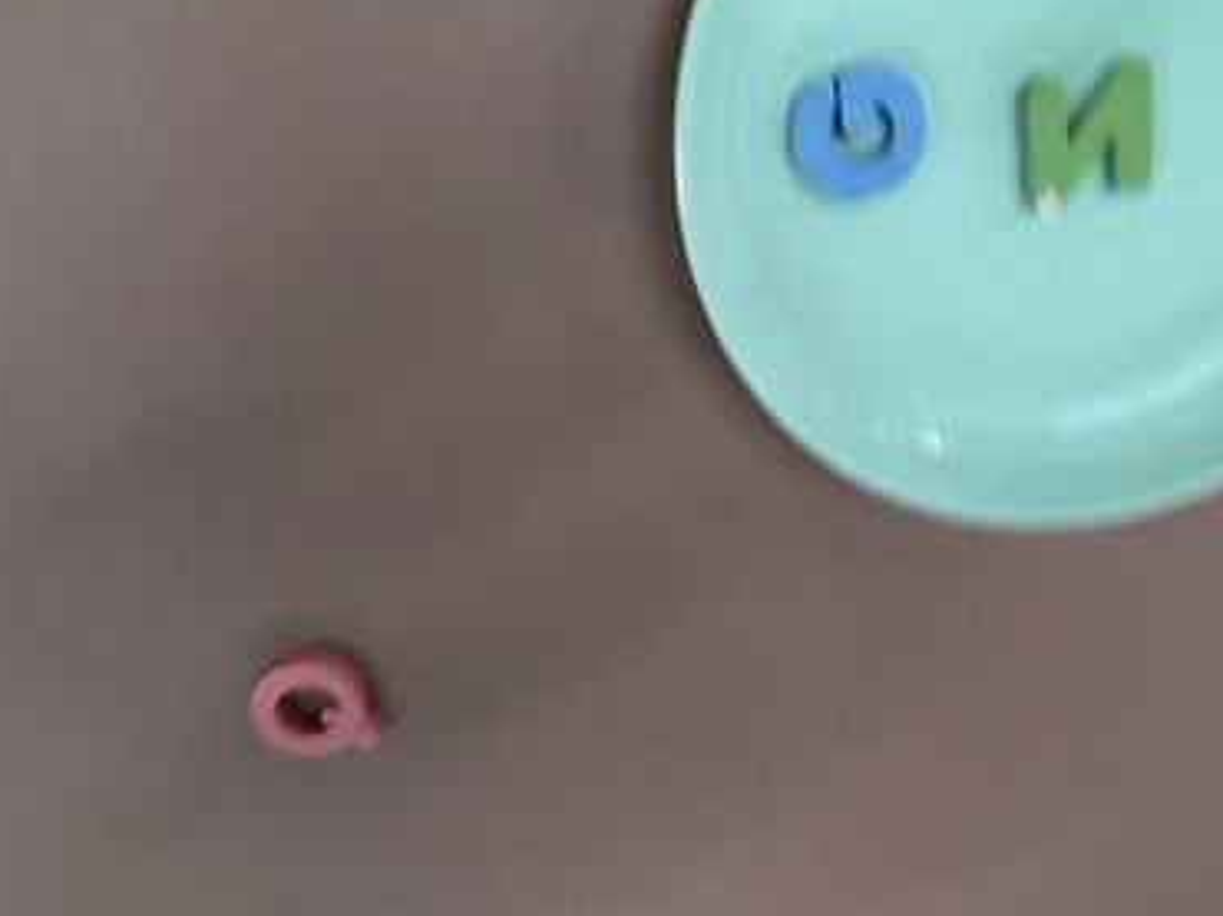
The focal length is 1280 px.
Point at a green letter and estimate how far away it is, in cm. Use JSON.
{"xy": [1115, 127], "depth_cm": 30.0}
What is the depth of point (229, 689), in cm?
37.4
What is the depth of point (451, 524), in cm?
35.1
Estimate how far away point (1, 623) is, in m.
0.36
